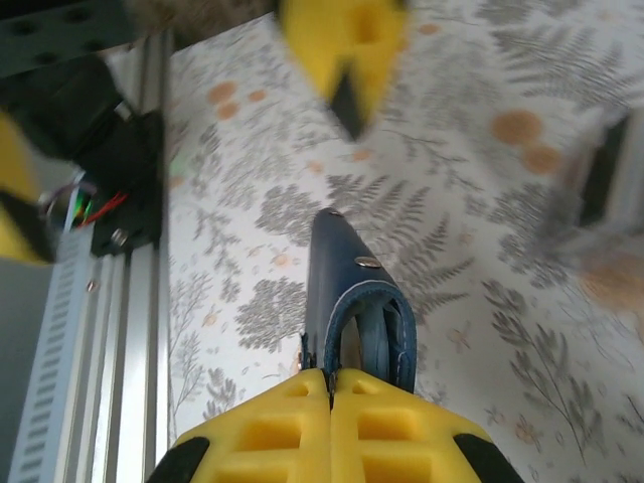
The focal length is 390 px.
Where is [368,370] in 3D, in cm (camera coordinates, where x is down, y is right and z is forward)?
(3.1, 1.1, 9.4)

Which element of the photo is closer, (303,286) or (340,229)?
(340,229)

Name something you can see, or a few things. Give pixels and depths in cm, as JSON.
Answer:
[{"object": "card holder", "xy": [343, 282], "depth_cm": 9.7}]

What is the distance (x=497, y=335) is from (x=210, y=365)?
0.652 feet

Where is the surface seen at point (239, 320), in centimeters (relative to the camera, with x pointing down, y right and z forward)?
(6.1, -6.5, 30.0)

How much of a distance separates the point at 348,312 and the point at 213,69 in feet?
1.644

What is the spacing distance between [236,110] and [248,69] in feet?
0.242

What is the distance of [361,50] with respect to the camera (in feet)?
0.361

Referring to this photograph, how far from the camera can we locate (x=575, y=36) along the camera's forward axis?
0.362 meters

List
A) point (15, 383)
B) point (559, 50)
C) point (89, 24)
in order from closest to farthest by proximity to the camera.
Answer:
point (89, 24) < point (15, 383) < point (559, 50)

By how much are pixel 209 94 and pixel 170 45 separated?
0.174 m

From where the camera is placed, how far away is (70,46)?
13.5 centimetres

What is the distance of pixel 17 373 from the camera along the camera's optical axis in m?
0.330

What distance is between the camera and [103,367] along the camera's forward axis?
1.015 ft

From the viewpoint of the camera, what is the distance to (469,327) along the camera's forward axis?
0.252 m

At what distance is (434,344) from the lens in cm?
25.2

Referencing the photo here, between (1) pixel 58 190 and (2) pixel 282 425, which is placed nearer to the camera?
(2) pixel 282 425

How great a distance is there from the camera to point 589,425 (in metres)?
0.208
